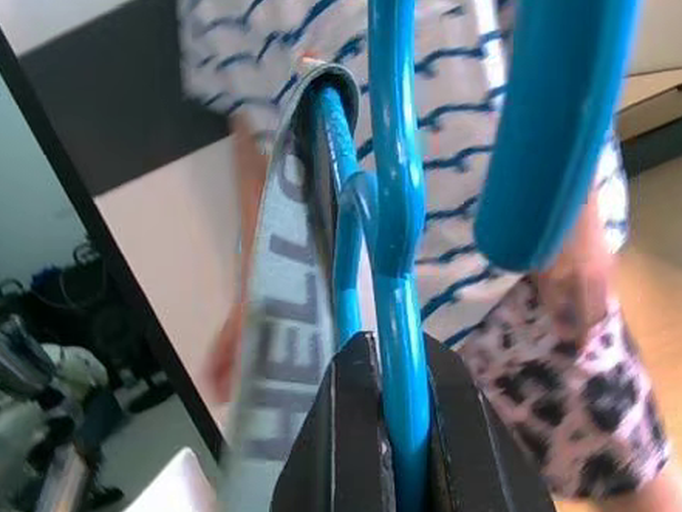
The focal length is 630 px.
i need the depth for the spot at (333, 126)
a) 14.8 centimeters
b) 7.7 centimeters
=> a
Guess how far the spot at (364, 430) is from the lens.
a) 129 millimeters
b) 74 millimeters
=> b
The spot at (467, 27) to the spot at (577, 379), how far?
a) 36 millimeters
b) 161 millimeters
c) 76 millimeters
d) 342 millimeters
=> d
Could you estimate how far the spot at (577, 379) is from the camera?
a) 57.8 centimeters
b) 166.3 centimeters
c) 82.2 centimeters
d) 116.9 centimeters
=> a
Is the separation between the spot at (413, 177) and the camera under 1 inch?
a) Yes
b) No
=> b
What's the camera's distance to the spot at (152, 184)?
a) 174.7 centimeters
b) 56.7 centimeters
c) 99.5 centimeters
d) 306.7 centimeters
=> c
